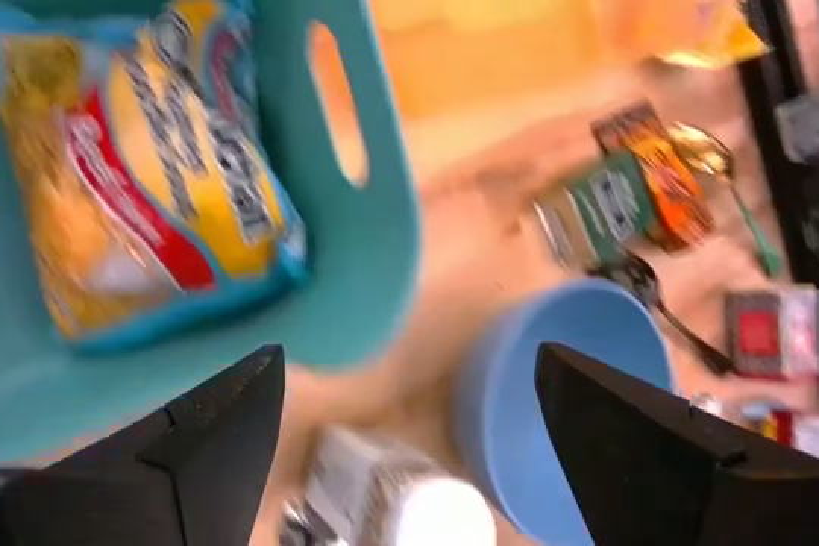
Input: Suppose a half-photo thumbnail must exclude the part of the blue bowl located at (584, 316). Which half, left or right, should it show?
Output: Left
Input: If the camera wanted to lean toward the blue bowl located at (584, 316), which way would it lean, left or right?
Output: Right
